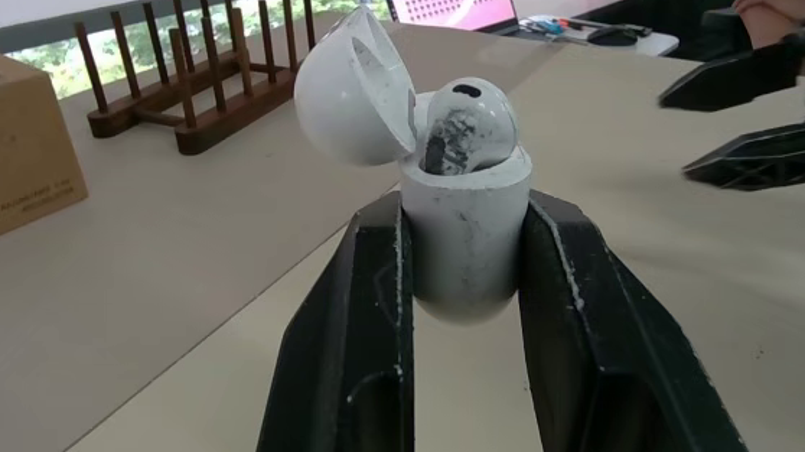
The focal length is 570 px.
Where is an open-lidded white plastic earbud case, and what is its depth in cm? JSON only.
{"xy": [362, 113], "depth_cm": 8.0}
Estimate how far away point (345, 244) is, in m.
0.080
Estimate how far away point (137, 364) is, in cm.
24.9
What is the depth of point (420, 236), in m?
0.086
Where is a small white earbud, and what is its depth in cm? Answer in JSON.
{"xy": [471, 117], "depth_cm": 8.4}
